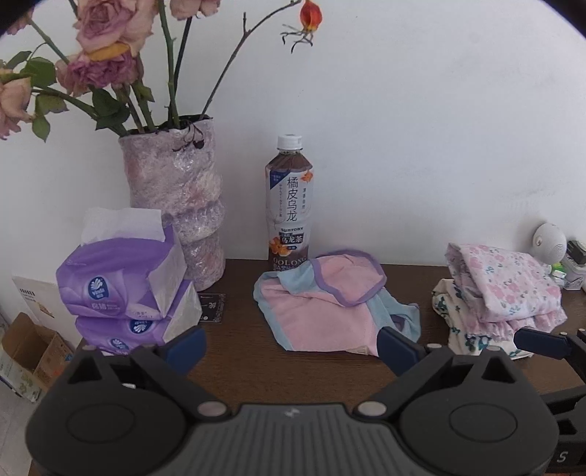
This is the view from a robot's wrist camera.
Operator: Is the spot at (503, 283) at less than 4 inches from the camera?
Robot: No
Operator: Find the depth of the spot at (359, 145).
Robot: 13.7 inches
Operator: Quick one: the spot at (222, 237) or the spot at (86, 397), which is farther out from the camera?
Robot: The spot at (222, 237)
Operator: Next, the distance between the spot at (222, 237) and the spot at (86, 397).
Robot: 15.6 inches
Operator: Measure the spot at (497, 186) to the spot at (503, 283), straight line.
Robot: 8.4 inches
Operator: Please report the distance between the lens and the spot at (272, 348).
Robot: 12.6 inches
